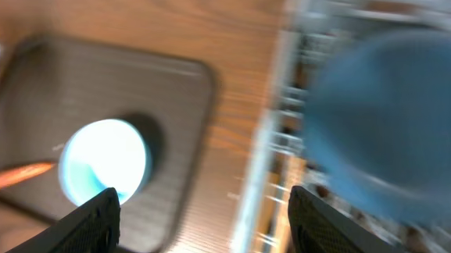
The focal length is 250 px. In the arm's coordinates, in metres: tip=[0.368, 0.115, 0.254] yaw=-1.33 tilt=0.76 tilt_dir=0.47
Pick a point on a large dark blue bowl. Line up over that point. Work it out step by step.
Large dark blue bowl: pixel (377, 128)
Where the gripper would land: (240, 200)
Error right in the picture ~ 0.135 m
Error up in the picture ~ 0.066 m
Picture right, in the arm's axes = (cos(yaw), sin(yaw)) = (cos(-1.33), sin(-1.33)) = (0.238, -0.971)
Picture up, in the arm's axes = (-sin(yaw), cos(yaw)) = (0.971, 0.238)
Move = error right * picture right + error up * picture up = 0.135 * (0.238, -0.971) + 0.066 * (0.971, 0.238) = (0.096, -0.115) m
Goal = tip + move = (0.368, 0.115) + (0.096, -0.115) = (0.464, 0.000) m
Distance to move = sqrt(0.096**2 + (-0.115)**2) = 0.150 m
Lined up already (within 0.02 m)? 0.150 >= 0.02, so no
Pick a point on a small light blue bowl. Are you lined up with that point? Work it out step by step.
Small light blue bowl: pixel (105, 155)
Where the gripper would land: (240, 200)
Error right in the picture ~ -0.195 m
Error up in the picture ~ 0.063 m
Picture right, in the arm's axes = (cos(yaw), sin(yaw)) = (cos(-1.33), sin(-1.33)) = (0.238, -0.971)
Picture up, in the arm's axes = (-sin(yaw), cos(yaw)) = (0.971, 0.238)
Move = error right * picture right + error up * picture up = -0.195 * (0.238, -0.971) + 0.063 * (0.971, 0.238) = (0.015, 0.204) m
Goal = tip + move = (0.368, 0.115) + (0.015, 0.204) = (0.383, 0.319) m
Distance to move = sqrt(0.015**2 + 0.204**2) = 0.205 m
Lined up (within 0.02 m)? 0.205 >= 0.02, so no
